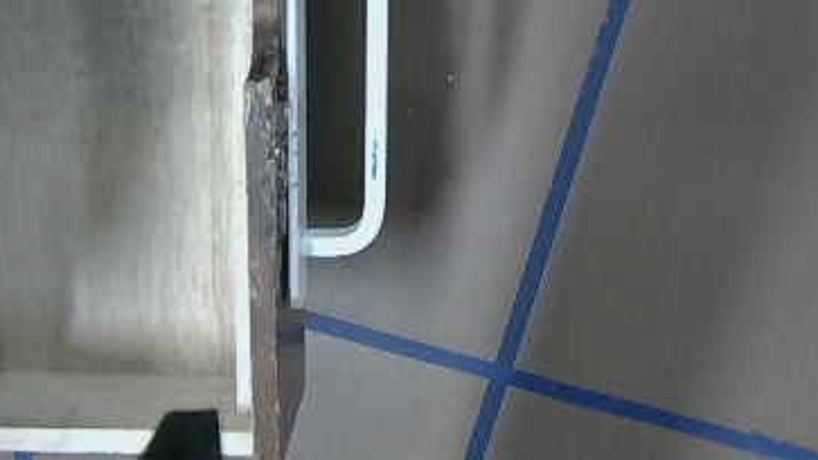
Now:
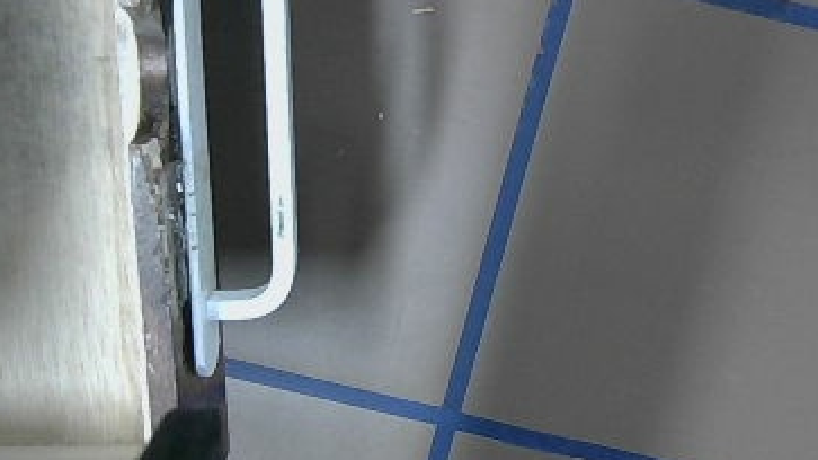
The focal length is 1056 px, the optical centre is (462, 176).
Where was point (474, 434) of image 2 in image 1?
[524, 389]
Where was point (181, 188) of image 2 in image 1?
[286, 127]
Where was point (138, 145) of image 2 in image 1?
[253, 83]
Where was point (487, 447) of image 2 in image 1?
[536, 403]
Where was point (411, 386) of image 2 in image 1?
[467, 341]
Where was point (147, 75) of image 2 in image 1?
[260, 19]
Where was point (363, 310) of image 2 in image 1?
[425, 265]
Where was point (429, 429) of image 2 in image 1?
[482, 383]
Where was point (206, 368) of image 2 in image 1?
[298, 300]
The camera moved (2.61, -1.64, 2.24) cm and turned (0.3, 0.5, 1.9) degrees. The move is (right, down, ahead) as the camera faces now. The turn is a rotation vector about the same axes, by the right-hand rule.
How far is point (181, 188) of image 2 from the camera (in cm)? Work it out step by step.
Same point in image 1: (286, 127)
Lens distortion: small
Without the rotation = (286, 127) rotated by (-0.3, -0.5, -1.9) degrees = (275, 138)
Disparity in x = 275 - 181 = 94 px
Pixels from centre = 275 - 462 = -187 px
Depth = (focal length * move right - pixels from centre * move ahead) / disparity = (1056 * 2.61 - (-187) * 2.24) / 94 = (2756.16 - (-418.88)) / 94 = 3175.04 / 94 = 33.8 cm
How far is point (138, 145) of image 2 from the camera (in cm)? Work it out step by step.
Same point in image 1: (253, 83)
Lens distortion: small
Without the rotation = (253, 83) rotated by (-0.3, -0.5, -1.9) degrees = (241, 96)
Disparity in x = 241 - 138 = 103 px
Pixels from centre = 241 - 462 = -221 px
Depth = (focal length * move right - pixels from centre * move ahead) / disparity = (1056 * 2.61 - (-221) * 2.24) / 103 = (2756.16 - (-495.04)) / 103 = 3251.2 / 103 = 31.6 cm
